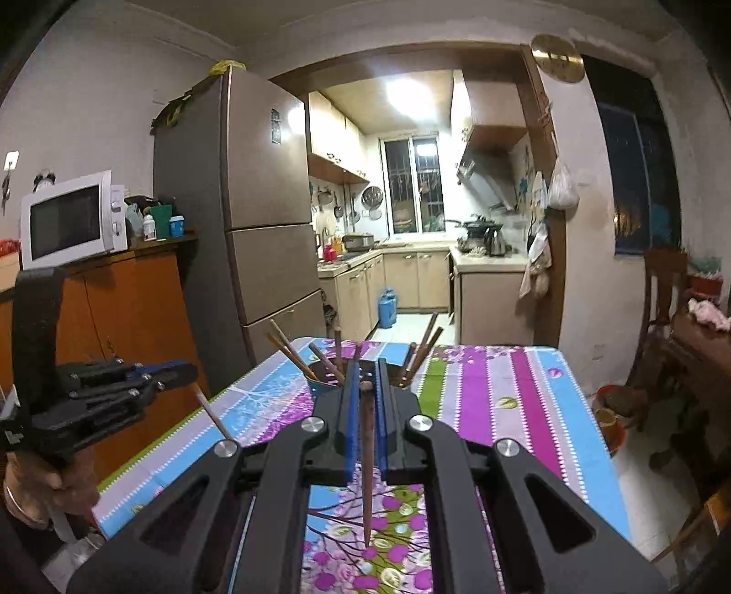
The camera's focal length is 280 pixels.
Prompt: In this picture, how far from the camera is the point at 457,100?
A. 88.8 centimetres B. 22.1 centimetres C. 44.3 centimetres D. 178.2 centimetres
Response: D

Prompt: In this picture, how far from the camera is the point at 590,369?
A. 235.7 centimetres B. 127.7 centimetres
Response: B

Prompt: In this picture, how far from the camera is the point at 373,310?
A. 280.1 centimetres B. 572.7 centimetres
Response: A

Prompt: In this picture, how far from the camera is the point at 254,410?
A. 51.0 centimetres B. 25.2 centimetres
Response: A

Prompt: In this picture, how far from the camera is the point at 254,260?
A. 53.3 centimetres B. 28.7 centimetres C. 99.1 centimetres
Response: C

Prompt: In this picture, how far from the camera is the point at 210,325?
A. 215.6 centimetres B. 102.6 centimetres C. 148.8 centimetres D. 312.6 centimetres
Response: B

